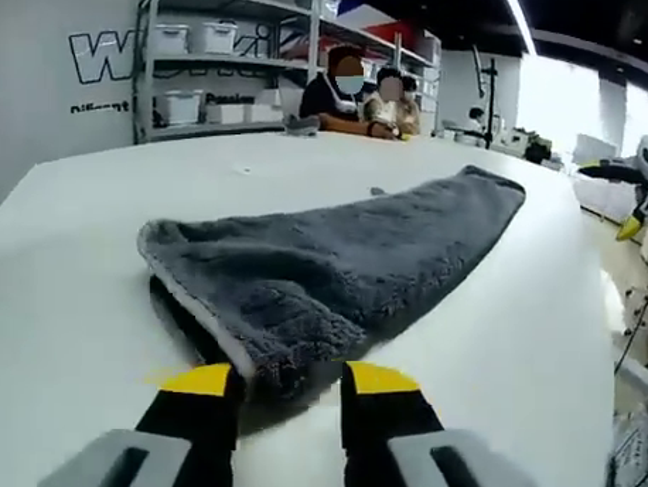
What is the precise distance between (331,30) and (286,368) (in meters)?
3.46

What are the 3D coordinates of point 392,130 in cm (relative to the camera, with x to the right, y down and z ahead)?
(33.0, -52.4, 131.3)

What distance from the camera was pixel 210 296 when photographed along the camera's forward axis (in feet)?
0.47

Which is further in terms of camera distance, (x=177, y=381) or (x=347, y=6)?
(x=347, y=6)

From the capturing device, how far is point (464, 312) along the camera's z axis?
205mm

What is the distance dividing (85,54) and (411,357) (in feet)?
9.19

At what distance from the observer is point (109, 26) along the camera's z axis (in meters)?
1.47

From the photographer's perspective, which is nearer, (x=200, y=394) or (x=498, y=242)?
(x=200, y=394)

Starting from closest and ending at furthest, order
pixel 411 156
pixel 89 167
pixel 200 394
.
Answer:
pixel 200 394, pixel 89 167, pixel 411 156

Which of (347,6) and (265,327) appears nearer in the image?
(265,327)

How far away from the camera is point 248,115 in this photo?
88.23 inches

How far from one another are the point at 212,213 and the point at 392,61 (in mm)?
4297

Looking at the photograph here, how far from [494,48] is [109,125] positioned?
613.1 cm

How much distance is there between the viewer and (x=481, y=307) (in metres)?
0.21

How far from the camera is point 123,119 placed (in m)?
1.92

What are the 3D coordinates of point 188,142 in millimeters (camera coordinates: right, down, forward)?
(-444, -333, 875)

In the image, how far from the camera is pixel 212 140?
3.007ft

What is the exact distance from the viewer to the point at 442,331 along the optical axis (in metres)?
0.18

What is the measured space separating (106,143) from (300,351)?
2633mm

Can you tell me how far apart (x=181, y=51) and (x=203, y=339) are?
2.27 m

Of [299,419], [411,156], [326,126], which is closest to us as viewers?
[299,419]

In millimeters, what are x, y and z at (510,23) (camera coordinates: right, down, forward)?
(3200, -3532, 3184)

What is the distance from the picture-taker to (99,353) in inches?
5.10
